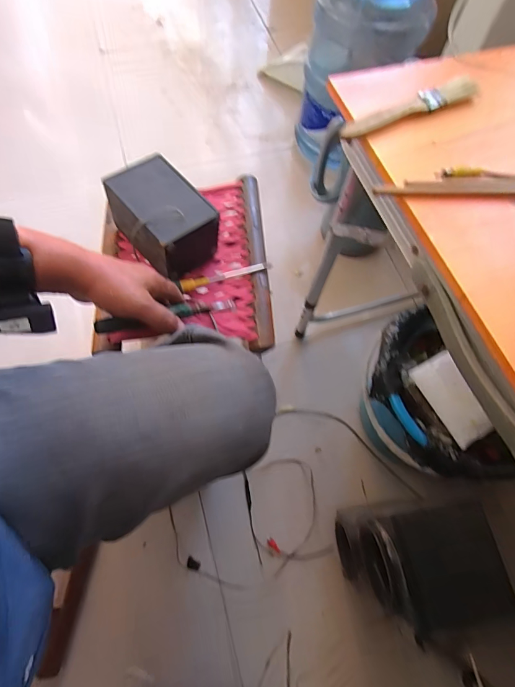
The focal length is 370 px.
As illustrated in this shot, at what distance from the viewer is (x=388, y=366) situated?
550mm

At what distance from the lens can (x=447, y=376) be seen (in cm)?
54.4

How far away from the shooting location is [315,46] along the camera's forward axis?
0.81 m

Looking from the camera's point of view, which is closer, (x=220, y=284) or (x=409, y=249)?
(x=409, y=249)

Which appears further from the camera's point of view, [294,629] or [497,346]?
[294,629]

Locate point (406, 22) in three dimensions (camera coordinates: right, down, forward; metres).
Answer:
(0.295, -0.637, 0.724)

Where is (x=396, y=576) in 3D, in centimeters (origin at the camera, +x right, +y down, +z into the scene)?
(16.6, 27.9, 44.6)

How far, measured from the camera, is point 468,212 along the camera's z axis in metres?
0.30

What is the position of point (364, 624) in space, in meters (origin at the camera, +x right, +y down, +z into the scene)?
(0.176, 0.461, 0.612)

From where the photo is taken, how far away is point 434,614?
0.41 m

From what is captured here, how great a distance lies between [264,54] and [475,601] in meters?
1.61

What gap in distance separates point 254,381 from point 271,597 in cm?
49.1

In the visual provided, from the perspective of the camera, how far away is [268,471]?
2.377ft

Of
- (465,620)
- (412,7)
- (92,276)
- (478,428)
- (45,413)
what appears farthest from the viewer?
(412,7)

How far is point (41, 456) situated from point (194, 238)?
1.075 feet

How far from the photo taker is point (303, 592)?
24.82 inches

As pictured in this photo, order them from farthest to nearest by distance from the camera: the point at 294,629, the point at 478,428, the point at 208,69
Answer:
the point at 208,69 → the point at 294,629 → the point at 478,428

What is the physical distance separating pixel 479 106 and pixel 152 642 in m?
0.84

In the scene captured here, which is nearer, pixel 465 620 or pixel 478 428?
pixel 465 620

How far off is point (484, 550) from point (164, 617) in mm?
508

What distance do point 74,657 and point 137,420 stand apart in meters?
0.56

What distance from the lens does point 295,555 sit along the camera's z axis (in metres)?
0.67

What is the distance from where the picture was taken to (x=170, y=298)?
1.481 ft
